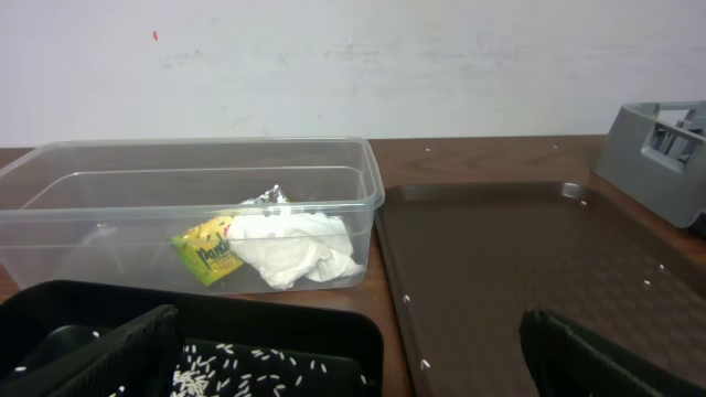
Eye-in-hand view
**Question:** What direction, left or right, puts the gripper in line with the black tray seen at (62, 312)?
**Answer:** For the black tray seen at (62, 312), it's left.

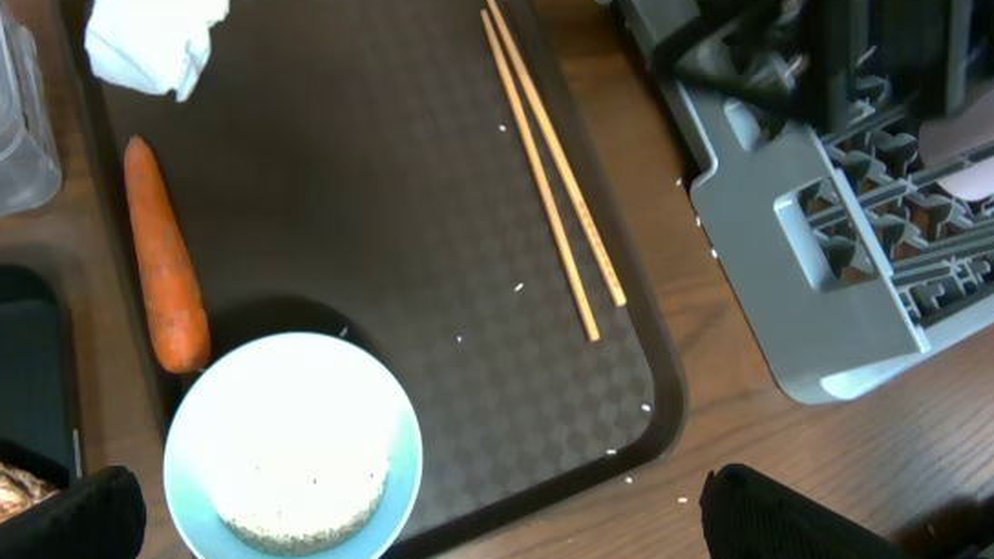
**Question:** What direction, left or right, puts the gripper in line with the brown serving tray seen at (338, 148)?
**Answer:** For the brown serving tray seen at (338, 148), it's left.

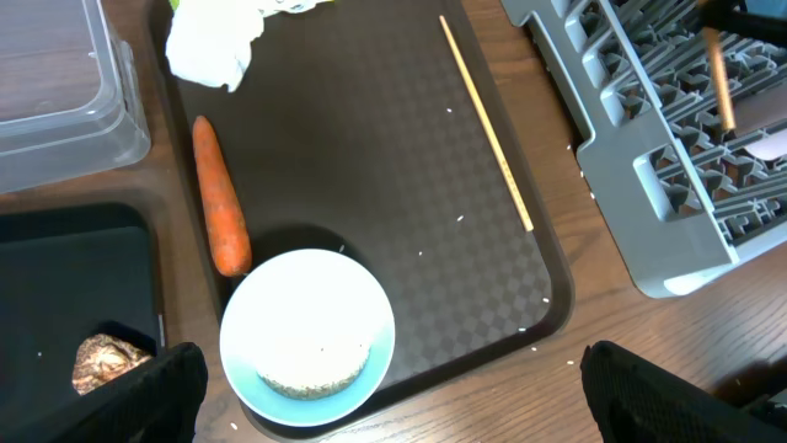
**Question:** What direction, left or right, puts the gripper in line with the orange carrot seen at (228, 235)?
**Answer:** For the orange carrot seen at (228, 235), it's left.

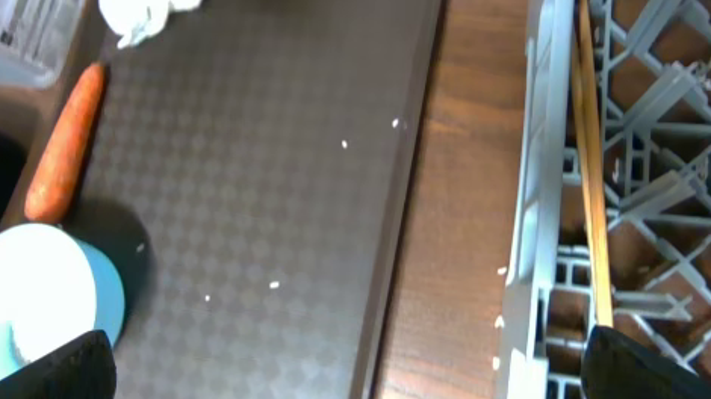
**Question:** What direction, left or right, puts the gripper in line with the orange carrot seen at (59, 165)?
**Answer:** For the orange carrot seen at (59, 165), it's left.

